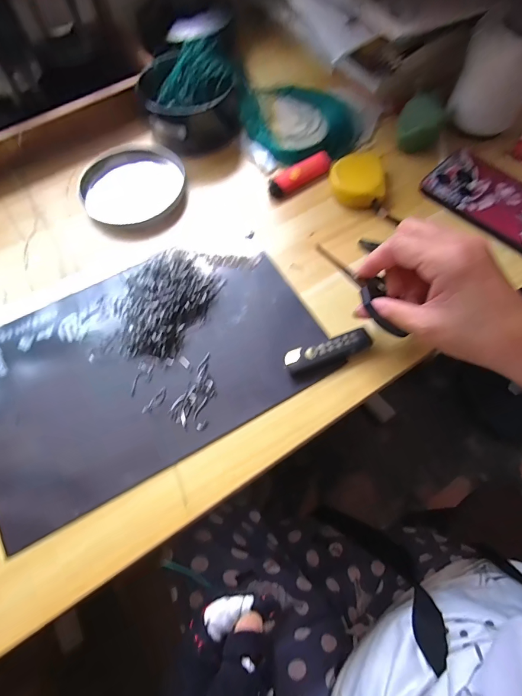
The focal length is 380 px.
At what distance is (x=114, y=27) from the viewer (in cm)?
52.0

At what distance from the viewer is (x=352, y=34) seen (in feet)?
1.418

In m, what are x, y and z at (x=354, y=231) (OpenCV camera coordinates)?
(0.096, -0.117, 0.396)

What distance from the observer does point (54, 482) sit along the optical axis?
11.59 inches

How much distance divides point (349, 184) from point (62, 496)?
1.281ft

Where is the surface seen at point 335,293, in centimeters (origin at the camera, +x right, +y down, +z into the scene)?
(7.1, -4.9, 35.9)

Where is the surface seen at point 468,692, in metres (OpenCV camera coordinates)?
(0.153, 0.255, 0.254)

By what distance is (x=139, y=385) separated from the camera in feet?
1.088

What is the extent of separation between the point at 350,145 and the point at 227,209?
0.164 m

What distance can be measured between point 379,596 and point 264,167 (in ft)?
1.730

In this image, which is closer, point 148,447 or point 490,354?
point 490,354

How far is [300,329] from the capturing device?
1.144 ft

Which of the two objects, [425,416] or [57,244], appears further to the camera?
[425,416]

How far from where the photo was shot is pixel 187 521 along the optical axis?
273 millimetres

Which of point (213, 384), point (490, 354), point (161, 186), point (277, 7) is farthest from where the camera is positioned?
point (277, 7)

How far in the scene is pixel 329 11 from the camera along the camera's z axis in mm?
440

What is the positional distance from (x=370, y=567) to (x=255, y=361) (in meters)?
0.329

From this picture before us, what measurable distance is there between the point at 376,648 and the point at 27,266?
1.740 ft

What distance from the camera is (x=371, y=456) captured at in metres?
1.072

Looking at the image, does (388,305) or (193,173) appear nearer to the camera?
(388,305)

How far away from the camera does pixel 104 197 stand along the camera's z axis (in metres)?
0.432

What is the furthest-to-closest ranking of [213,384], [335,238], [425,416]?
[425,416] > [335,238] > [213,384]

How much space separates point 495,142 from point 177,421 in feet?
1.564
